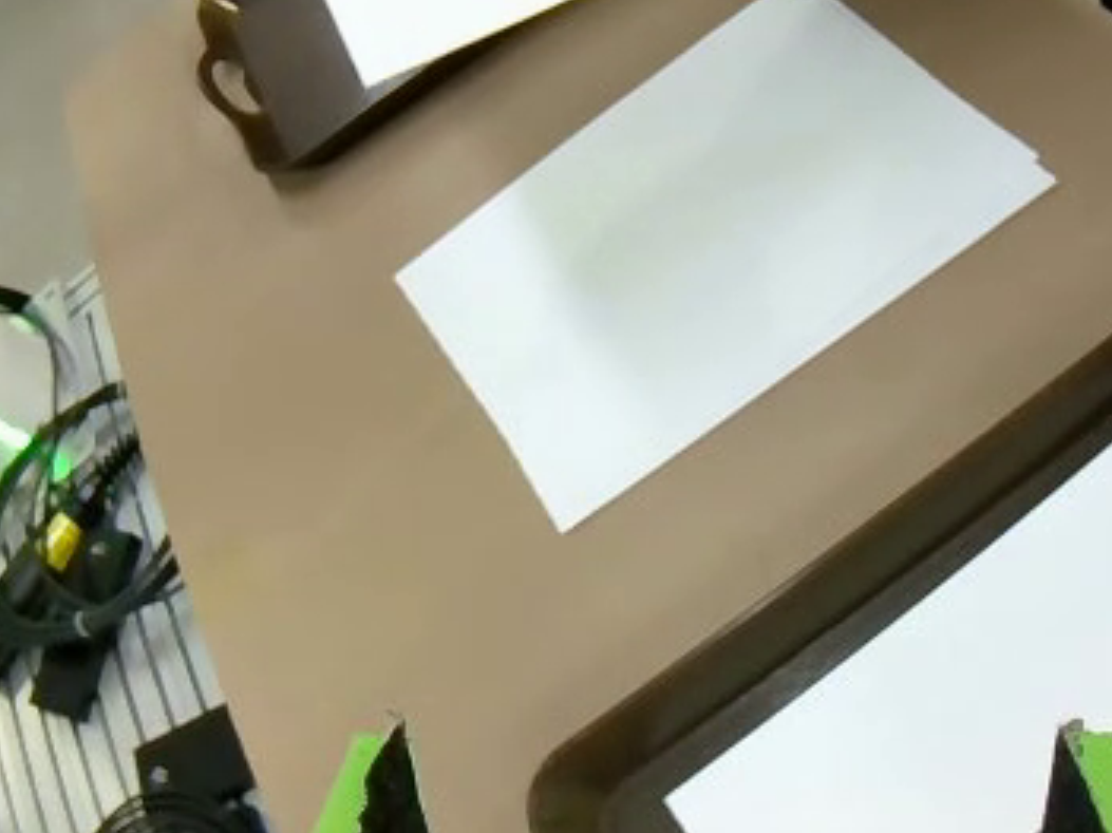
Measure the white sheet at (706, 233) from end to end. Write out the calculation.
Real span ≈ 29.2 cm
Edges: (480, 395), (927, 77)
Span in pixels = √((927 - 480)² + (395 - 77)²) = 549 px
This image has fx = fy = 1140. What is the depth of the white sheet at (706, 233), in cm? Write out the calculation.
Distance from the camera = focal length · real span / span in pixels = 1140 · 29.2 / 549 = 60.6 cm
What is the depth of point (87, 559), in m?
0.778
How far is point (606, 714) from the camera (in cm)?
45.2
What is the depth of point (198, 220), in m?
0.724
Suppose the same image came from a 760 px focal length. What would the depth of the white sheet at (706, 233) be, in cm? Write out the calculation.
Distance from the camera = focal length · real span / span in pixels = 760 · 29.2 / 549 = 40.4 cm
